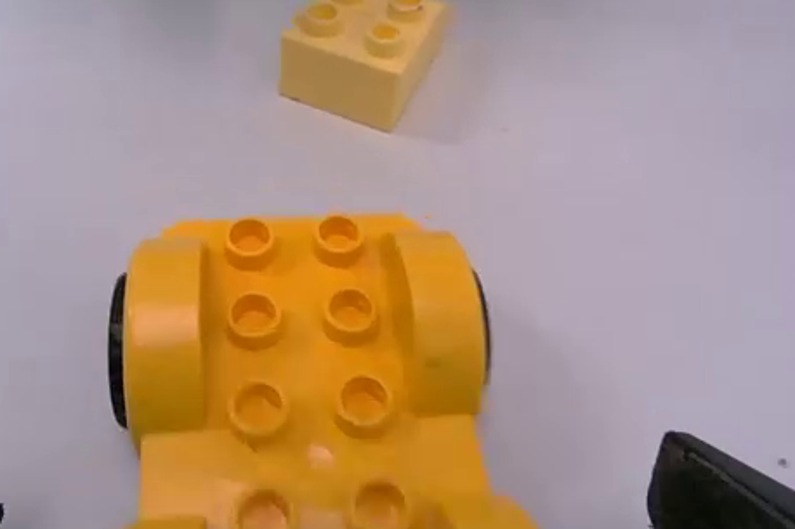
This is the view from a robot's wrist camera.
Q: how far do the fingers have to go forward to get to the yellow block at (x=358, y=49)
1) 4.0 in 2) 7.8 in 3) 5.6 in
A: 1
